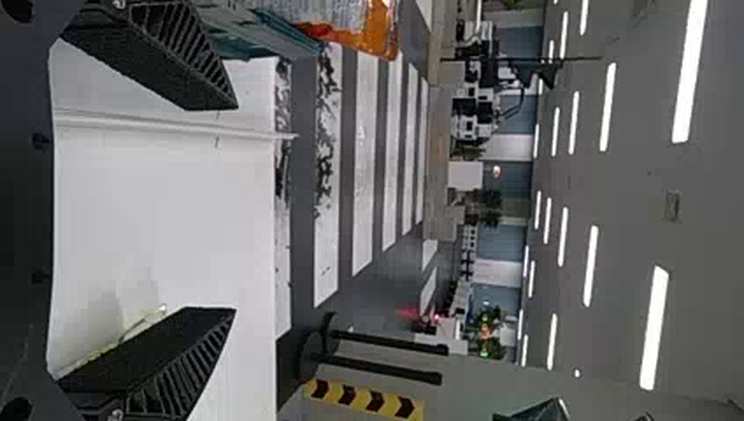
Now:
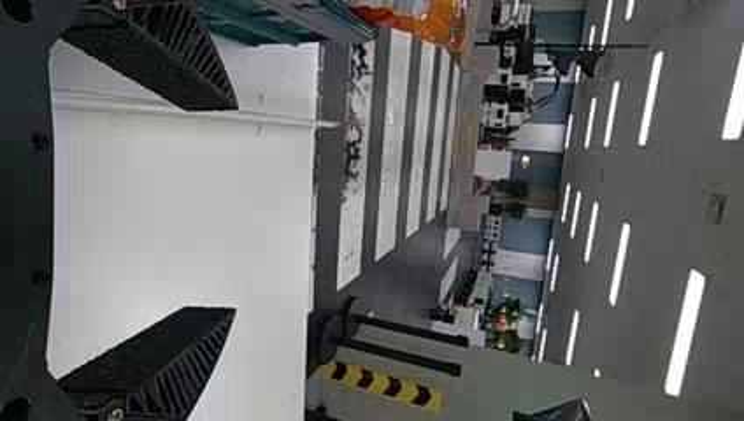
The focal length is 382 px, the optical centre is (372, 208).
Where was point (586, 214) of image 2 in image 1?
[557, 220]
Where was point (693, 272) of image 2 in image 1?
[657, 269]
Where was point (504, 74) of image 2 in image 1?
[471, 88]
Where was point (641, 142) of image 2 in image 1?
[602, 149]
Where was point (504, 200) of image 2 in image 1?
[479, 210]
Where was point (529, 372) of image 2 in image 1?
[509, 376]
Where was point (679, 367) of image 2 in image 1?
[652, 361]
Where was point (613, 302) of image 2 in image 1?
[587, 303]
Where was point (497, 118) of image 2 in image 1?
[467, 130]
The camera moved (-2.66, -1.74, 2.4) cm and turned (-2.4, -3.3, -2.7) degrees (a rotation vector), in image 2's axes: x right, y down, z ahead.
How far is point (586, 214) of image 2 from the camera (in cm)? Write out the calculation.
Same point in image 1: (557, 220)
Lens distortion: small
Corrected for the turn = (557, 220) rotated by (2.4, 3.3, 2.7) degrees = (584, 214)
Shift in x = 584 − 586 = -2 px, too small to triangulate
Estimated depth ≈ 849.2 cm
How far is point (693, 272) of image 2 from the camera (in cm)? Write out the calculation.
Same point in image 1: (657, 269)
Lens distortion: small
Corrected for the turn = (657, 269) rotated by (2.4, 3.3, 2.7) degrees = (688, 269)
Shift in x = 688 − 693 = -5 px, too small to triangulate
Estimated depth ≈ 337.1 cm
